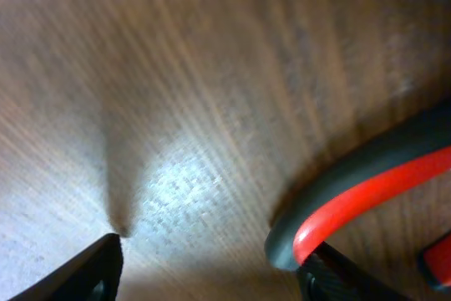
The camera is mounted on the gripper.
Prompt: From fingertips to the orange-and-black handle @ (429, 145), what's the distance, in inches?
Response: approx. 2.8 inches

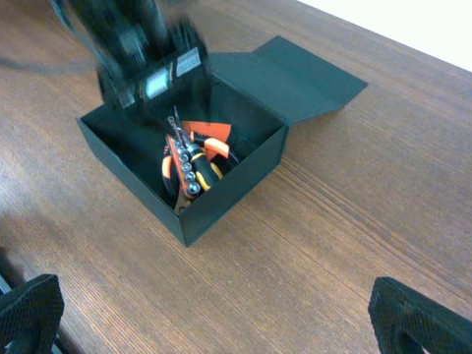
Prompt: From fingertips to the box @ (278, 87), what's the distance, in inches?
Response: approx. 17.4 inches

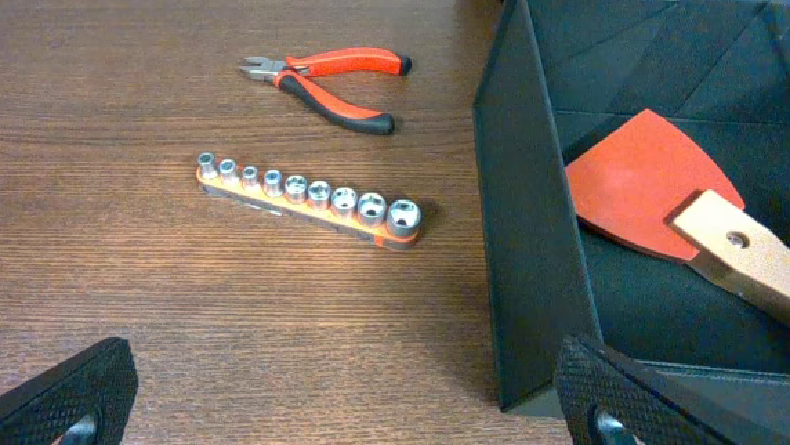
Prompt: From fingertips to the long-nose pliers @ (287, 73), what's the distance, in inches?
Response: approx. 8.8 inches

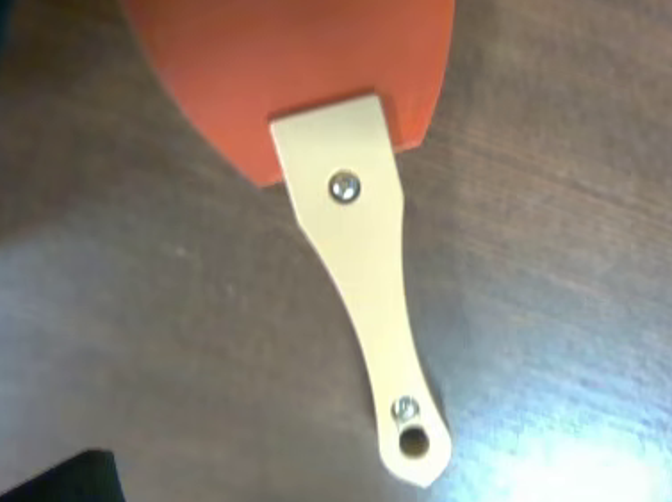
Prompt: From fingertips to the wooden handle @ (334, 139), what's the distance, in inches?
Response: approx. 4.3 inches

